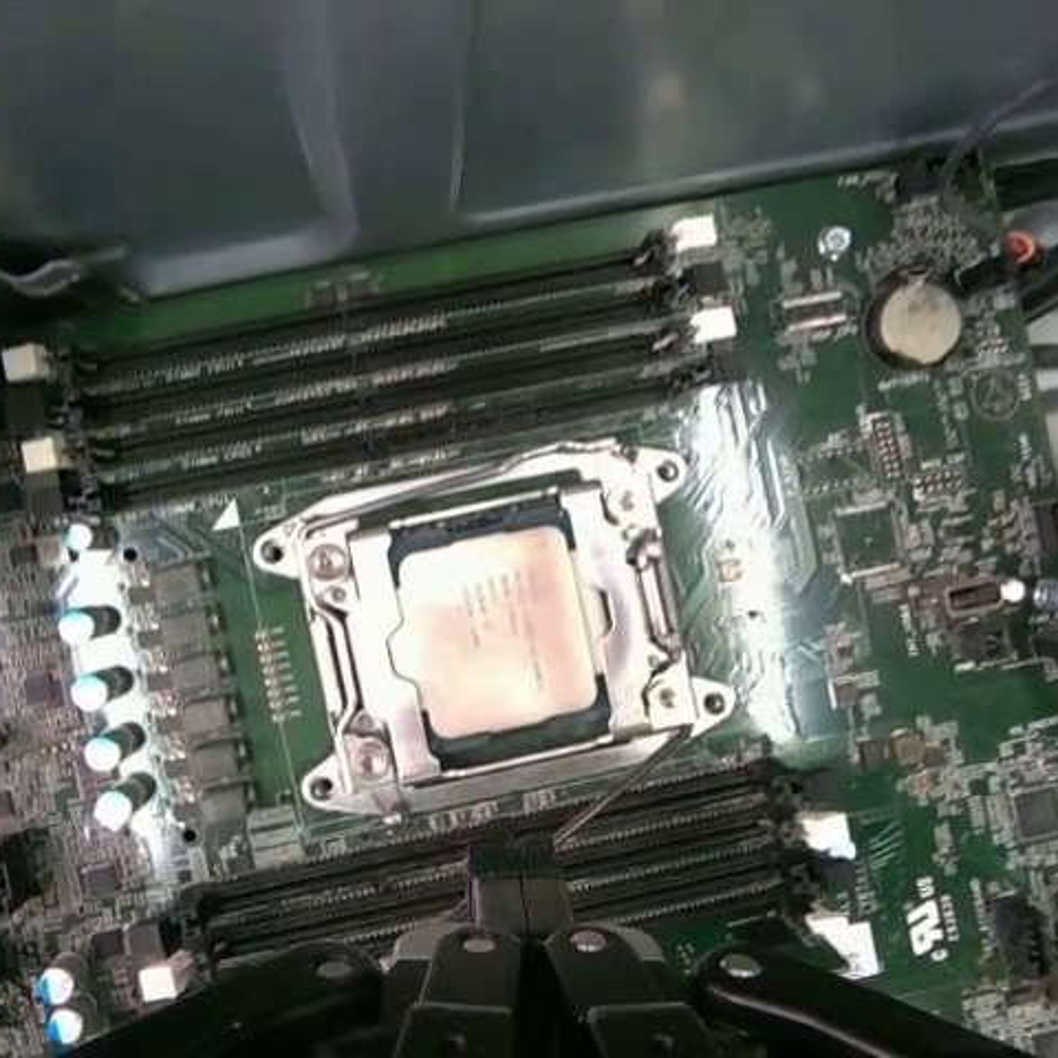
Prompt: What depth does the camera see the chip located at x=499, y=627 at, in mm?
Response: 197 mm

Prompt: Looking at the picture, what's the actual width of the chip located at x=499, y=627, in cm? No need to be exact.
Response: 4 cm

